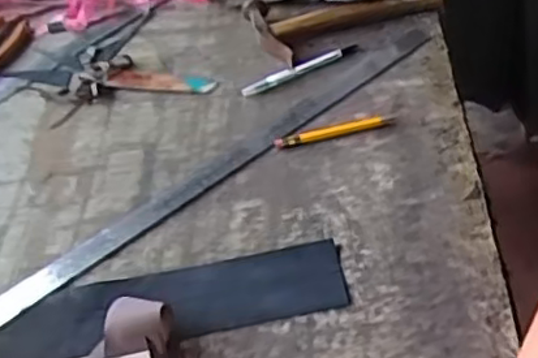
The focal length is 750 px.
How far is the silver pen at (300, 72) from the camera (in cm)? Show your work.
Edge pixels: (241, 94), (358, 45)
True span across the line of sight ≈ 14.6 cm
Apparent span = √((358 - 241)² + (94 - 45)²) = 127 px
Distance = focal length · true span / apparent span = 750 · 14.6 / 127 = 86.2 cm
